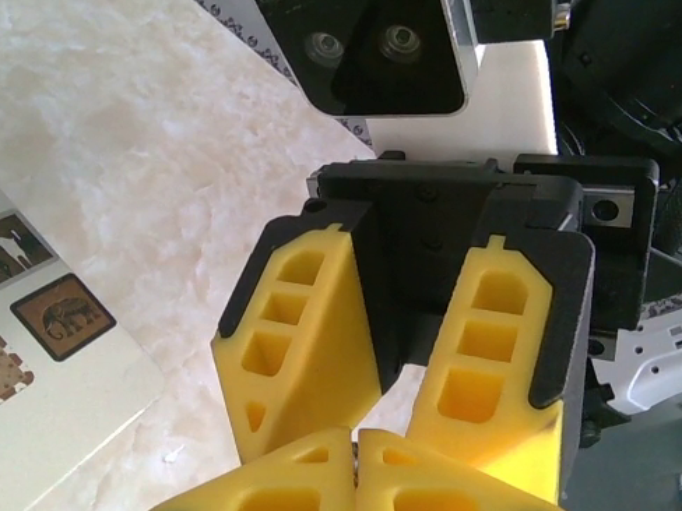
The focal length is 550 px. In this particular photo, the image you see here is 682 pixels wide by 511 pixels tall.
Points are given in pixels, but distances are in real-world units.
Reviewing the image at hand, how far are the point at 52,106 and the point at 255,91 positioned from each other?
8.71 inches

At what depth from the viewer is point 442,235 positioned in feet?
0.489

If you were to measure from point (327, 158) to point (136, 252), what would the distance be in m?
0.264

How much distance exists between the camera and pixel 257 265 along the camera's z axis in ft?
0.456

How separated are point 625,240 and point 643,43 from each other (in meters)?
0.068

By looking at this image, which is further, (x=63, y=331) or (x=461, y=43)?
(x=63, y=331)

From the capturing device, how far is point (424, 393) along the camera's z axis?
103 mm

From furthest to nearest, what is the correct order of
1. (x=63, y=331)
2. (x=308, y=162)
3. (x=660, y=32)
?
(x=308, y=162) > (x=63, y=331) > (x=660, y=32)

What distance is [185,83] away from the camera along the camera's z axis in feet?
1.834

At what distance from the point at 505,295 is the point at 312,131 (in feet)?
1.787

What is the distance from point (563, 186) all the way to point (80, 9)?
549 millimetres

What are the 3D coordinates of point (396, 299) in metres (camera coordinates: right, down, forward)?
(0.017, 0.014, 0.169)

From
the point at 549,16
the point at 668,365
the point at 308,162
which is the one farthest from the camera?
the point at 308,162

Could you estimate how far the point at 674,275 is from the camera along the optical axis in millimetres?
215

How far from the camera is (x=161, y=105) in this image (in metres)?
0.526

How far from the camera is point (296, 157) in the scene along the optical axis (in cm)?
59.9

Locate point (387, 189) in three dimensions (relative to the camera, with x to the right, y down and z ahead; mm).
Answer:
(13, -18, 147)

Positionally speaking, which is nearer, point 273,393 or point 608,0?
point 273,393

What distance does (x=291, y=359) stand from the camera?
11.9 cm

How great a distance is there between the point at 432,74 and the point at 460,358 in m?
0.060

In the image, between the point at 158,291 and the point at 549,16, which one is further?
the point at 158,291

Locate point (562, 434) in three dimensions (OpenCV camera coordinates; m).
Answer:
(0.040, 0.032, 0.098)

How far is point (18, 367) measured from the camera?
270 millimetres
